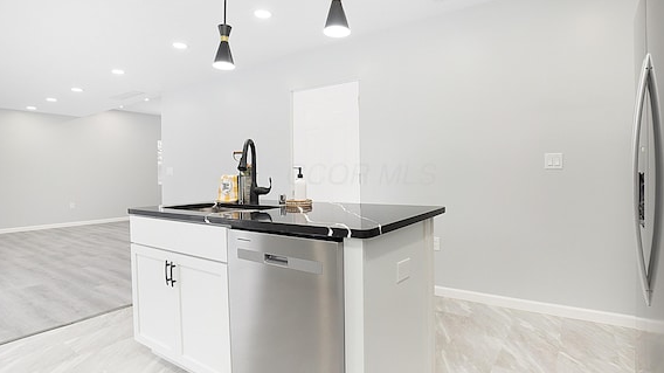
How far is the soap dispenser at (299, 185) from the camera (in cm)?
197.7
